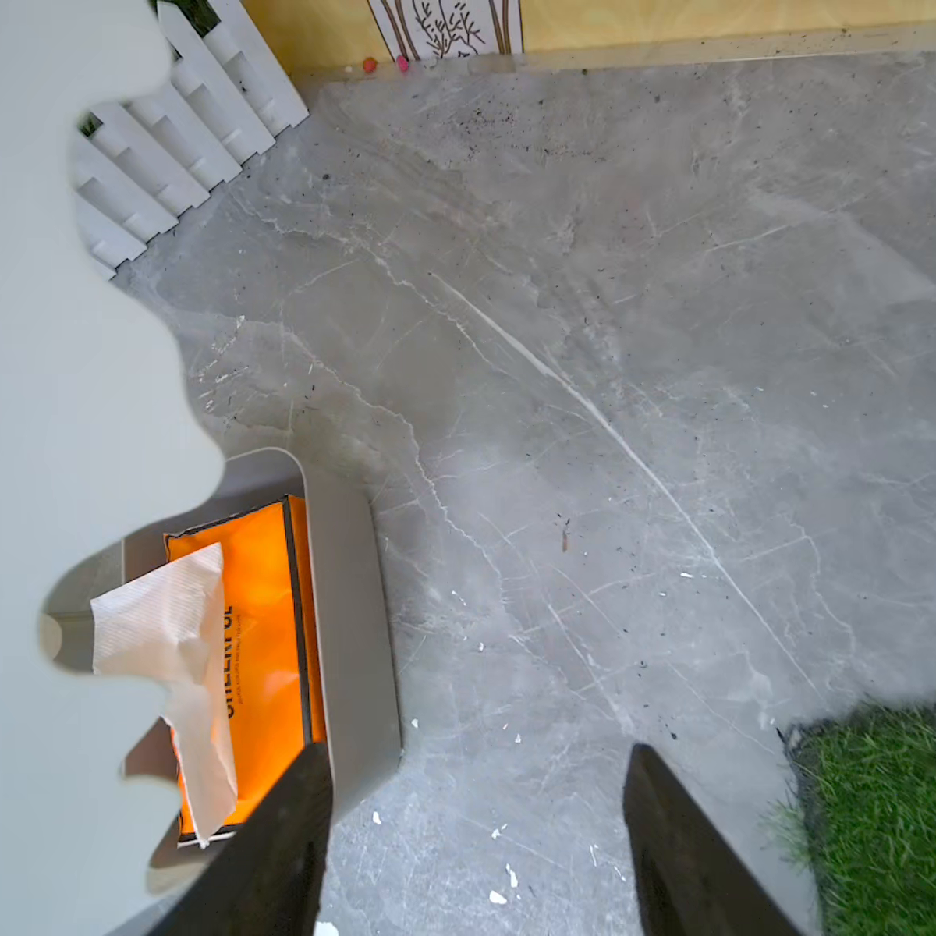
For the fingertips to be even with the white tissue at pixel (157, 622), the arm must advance 138 mm.
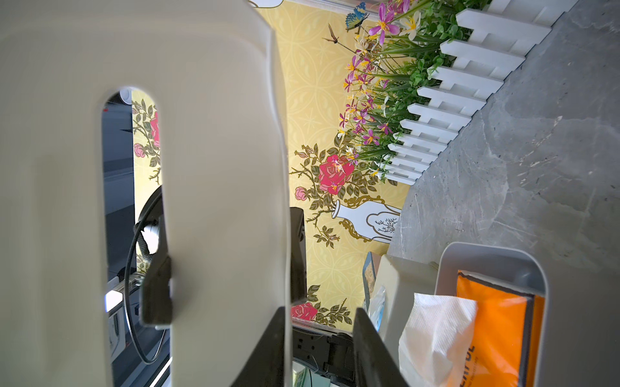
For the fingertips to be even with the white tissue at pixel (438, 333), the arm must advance 60 mm.
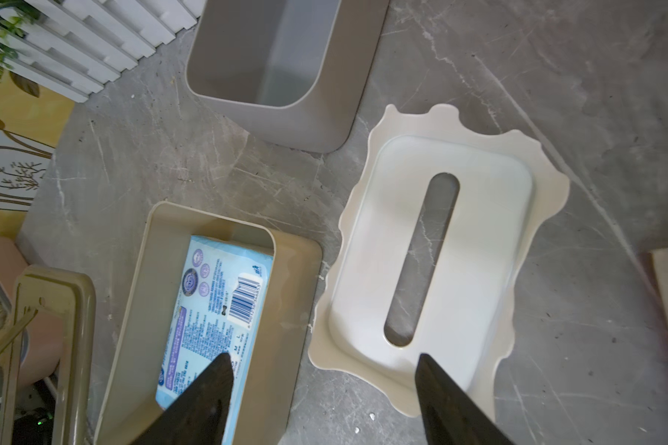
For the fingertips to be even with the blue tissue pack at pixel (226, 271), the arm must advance 112 mm.
